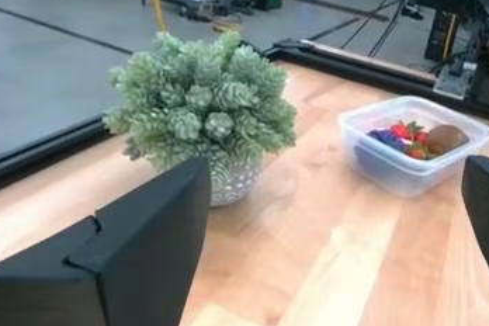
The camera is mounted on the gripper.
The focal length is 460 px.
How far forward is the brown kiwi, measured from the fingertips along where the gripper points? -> Around 14.9 inches.
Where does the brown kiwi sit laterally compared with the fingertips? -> Right 6.2 inches.
